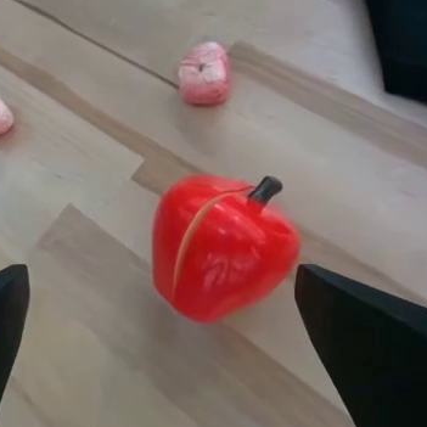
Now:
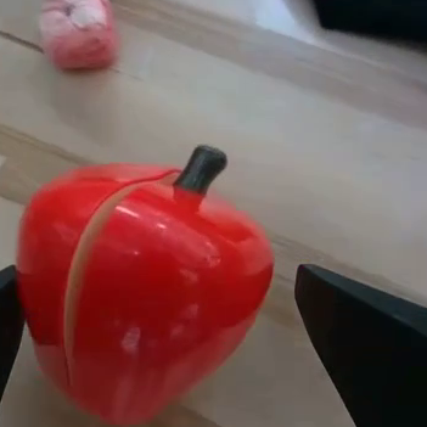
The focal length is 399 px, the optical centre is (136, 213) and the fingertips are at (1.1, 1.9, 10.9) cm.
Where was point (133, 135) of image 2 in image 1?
[231, 155]
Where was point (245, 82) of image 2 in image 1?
[318, 127]
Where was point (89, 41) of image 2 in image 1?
[211, 91]
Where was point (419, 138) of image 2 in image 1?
out of view
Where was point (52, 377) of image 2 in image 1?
[162, 291]
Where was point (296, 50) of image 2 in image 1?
[361, 108]
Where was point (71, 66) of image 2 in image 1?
[196, 102]
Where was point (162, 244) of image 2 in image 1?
[235, 228]
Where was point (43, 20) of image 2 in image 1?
[181, 70]
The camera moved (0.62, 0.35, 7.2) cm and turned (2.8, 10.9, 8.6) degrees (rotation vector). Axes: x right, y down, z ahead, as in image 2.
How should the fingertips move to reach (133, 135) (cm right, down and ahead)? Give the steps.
Same point in image 1: (231, 155)
Lens distortion: small
Without the rotation = (231, 155) rotated by (-2.8, -10.9, -8.6) degrees = (145, 168)
Shift in y = 168 - 135 = 33 px
Pixels from centre = 168 - 213 = -45 px
Depth = (focal length * move down - pixels from centre * move ahead) / shift = (399 * 0.35 - (-45) * 7.2) / 33 = (139.65 - (-324)) / 33 = 463.65 / 33 = 14.0 cm
Right of the camera = (x - centre x) * depth / focal length = (133 - 136) * 14.0 / 399 = -0.1 cm
Down from the camera = (y - centre y) * depth / focal length = (135 - 213) * 14.0 / 399 = -2.7 cm
From the fingertips = (right, down, depth) - fingertips = (-0.1, -2.7, 14.0) - (1.1, 1.9, 10.9) = (-1.2, -4.6, 3.1) cm
Would closing now pinch that exact spot? no
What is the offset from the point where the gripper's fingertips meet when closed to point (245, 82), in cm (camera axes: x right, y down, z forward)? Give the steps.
Same point in image 1: (318, 127)
Lens distortion: small
Without the rotation = (318, 127) rotated by (-2.8, -10.9, -8.6) degrees = (220, 133)
Shift in y = 133 - 82 = 51 px
Pixels from centre = 133 - 213 = -80 px
Depth = (focal length * move down - pixels from centre * move ahead) / shift = (399 * 0.35 - (-80) * 7.2) / 51 = (139.65 - (-576)) / 51 = 715.65 / 51 = 14.0 cm
Right of the camera = (x - centre x) * depth / focal length = (245 - 136) * 14.0 / 399 = 3.8 cm
Down from the camera = (y - centre y) * depth / focal length = (82 - 213) * 14.0 / 399 = -4.6 cm
From the fingertips = (right, down, depth) - fingertips = (3.8, -4.6, 14.0) - (1.1, 1.9, 10.9) = (2.7, -6.5, 3.1) cm
Would closing now pinch that exact spot? no
